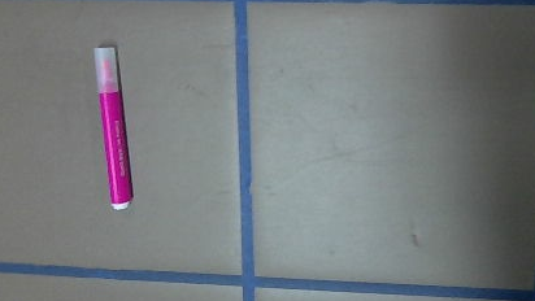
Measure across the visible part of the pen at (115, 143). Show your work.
Physical span ≈ 13.2 cm
Opposite edges: (104, 45), (123, 208)
Span in pixels = sqrt((123 - 104)^2 + (208 - 45)^2) = 164 px
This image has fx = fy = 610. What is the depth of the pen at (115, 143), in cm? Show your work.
Distance from the camera = focal length * physical span / span in pixels = 610 * 13.2 / 164 = 49.1 cm
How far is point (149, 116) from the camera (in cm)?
48.8
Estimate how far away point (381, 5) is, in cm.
45.1
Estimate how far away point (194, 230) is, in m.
0.509
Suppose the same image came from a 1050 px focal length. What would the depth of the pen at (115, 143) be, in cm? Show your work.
Distance from the camera = focal length * physical span / span in pixels = 1050 * 13.2 / 164 = 84.5 cm
